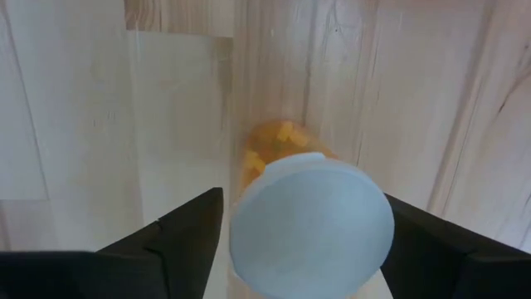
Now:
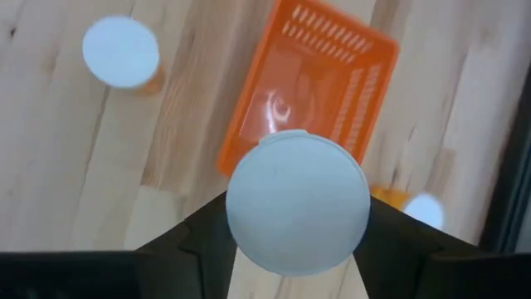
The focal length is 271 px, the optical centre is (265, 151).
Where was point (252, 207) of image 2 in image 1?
moved
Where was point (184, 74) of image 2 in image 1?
out of view
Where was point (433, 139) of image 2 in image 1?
out of view
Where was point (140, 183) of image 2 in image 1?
[126, 28]
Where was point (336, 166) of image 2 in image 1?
moved
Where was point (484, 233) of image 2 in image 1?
out of view
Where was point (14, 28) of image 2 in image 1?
out of view
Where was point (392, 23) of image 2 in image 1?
out of view
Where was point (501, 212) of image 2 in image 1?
out of view
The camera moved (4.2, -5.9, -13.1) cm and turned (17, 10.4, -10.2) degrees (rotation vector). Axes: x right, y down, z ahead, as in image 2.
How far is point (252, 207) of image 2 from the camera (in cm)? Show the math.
In image 1: it moved, so can't triangulate
Estimated depth ≈ 8.3 cm
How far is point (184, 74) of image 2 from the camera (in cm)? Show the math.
In image 1: out of view, so can't triangulate
Estimated depth ≈ 24.3 cm
